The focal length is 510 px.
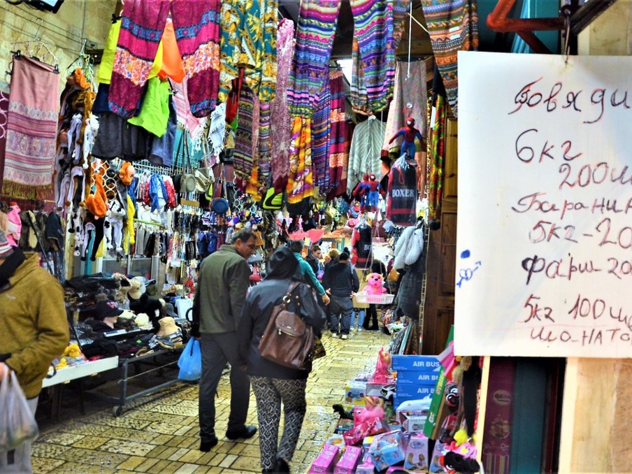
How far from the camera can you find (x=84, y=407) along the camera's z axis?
17.1 feet

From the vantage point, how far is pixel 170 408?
544 cm

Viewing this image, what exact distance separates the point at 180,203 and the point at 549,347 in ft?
22.5

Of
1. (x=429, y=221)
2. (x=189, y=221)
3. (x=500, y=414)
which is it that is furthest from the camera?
(x=189, y=221)

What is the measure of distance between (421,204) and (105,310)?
3753 millimetres

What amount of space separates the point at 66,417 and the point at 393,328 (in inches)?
144

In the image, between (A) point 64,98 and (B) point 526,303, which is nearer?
(B) point 526,303

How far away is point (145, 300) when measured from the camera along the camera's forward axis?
6.40 m

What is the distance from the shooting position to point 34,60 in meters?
4.13

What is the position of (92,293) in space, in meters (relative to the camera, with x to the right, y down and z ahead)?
(-2.51, 0.64, 5.76)

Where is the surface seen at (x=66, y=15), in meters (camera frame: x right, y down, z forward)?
(-2.62, -2.33, 5.38)

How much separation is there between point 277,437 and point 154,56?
2630 millimetres

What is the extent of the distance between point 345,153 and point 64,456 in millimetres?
3624

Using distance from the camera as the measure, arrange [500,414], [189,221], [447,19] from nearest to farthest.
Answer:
[500,414] → [447,19] → [189,221]

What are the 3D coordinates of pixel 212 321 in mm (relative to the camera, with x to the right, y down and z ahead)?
(-884, 722, 4399)

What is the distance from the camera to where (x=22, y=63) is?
13.1 ft

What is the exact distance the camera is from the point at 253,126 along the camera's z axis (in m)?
4.42

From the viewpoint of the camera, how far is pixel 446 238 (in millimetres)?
4122

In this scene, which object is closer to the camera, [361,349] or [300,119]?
[300,119]

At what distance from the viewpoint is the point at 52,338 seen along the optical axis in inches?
93.8

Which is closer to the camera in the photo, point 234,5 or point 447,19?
point 447,19

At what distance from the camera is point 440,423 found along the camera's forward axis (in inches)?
107

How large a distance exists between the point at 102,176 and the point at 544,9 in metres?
5.43
